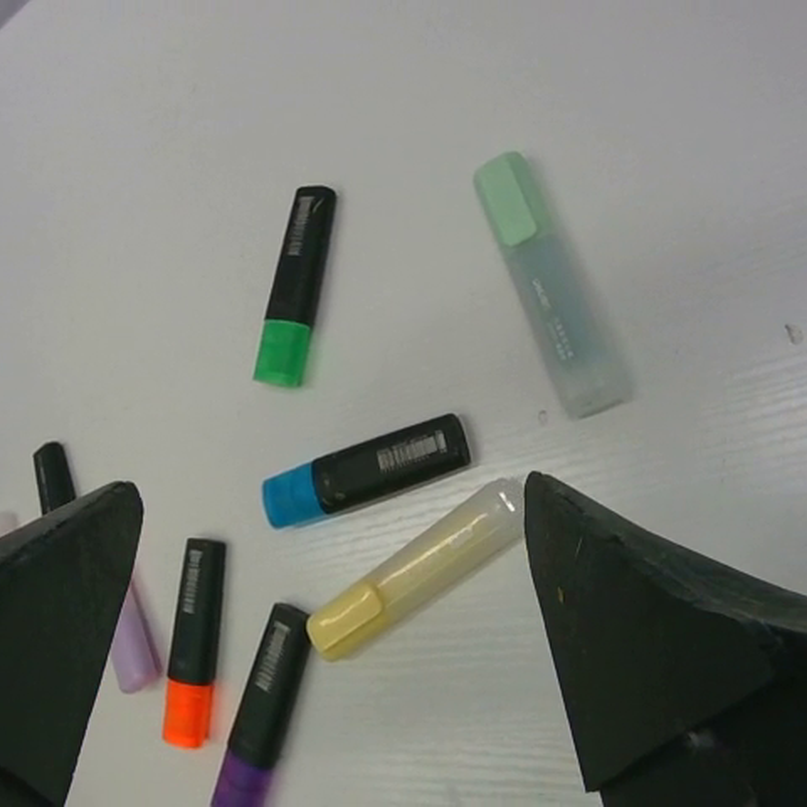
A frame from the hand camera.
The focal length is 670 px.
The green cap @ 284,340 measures 2.4 cm across.
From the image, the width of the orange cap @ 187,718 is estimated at 2.3 cm.
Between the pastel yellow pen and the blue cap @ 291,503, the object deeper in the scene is the blue cap.
